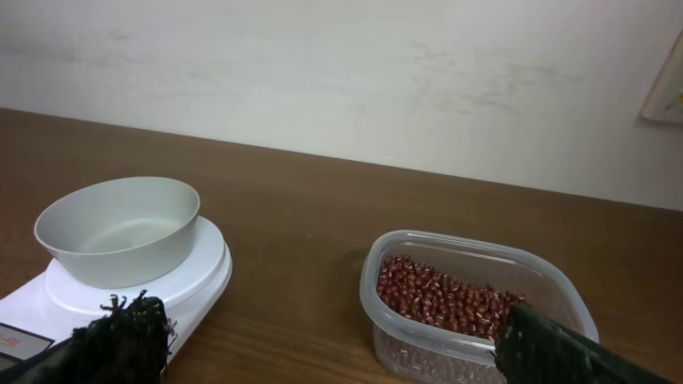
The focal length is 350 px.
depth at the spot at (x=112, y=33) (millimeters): 624
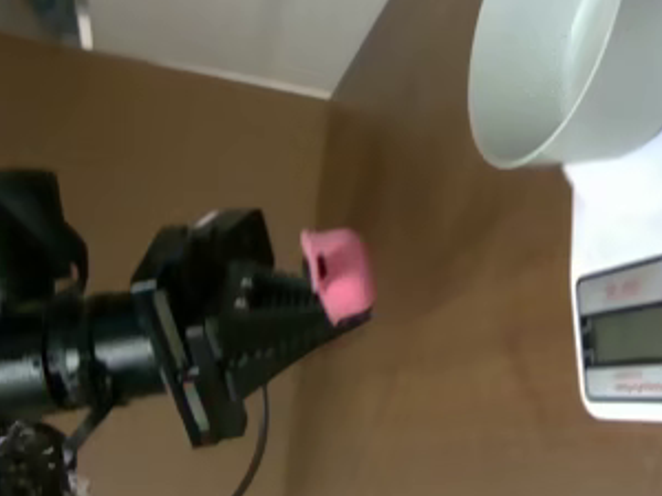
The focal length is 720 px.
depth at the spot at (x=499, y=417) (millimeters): 427
